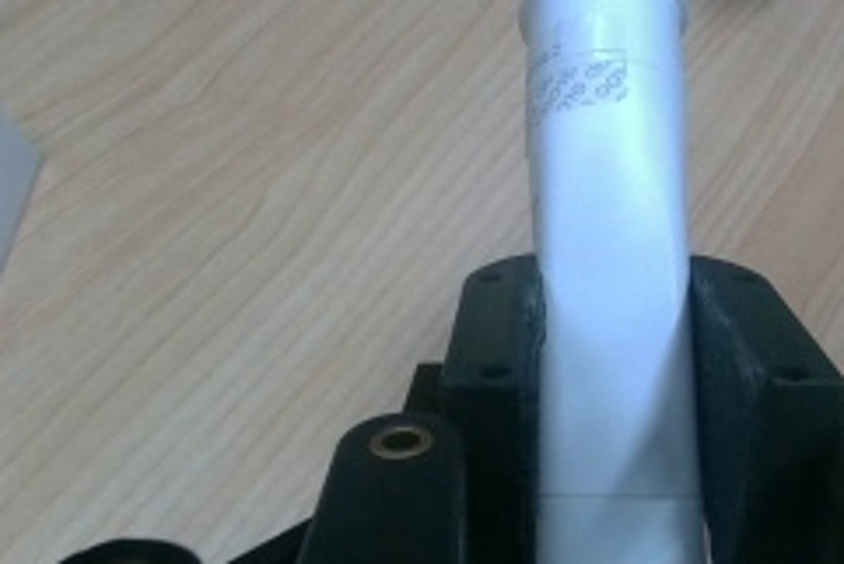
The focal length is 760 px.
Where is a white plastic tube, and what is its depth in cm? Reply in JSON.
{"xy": [607, 246], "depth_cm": 9.6}
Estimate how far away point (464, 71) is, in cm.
23.4
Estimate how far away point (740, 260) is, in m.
0.192
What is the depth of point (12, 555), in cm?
16.4
